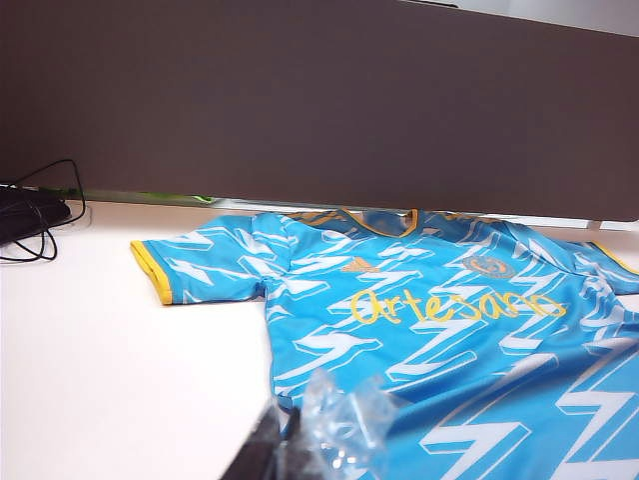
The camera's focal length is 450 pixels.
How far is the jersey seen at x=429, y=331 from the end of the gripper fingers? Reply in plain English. The distance from the fingertips to the jersey seen at x=429, y=331 is 40.4cm.
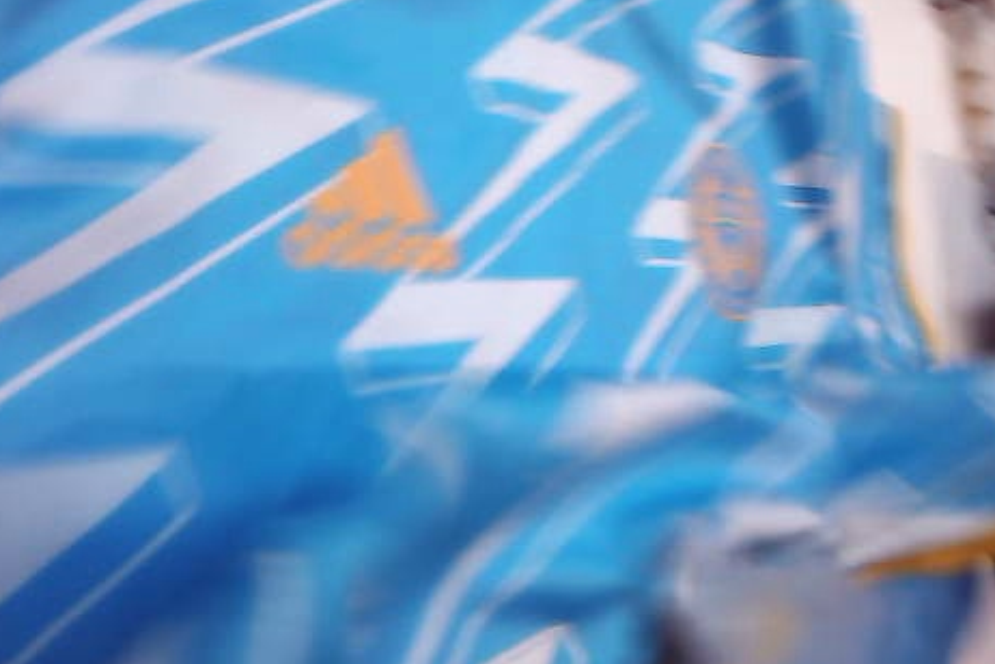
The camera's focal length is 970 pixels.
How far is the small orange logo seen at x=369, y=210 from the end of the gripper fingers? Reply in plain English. The distance from the fingertips to the small orange logo seen at x=369, y=210 is 14.4cm.
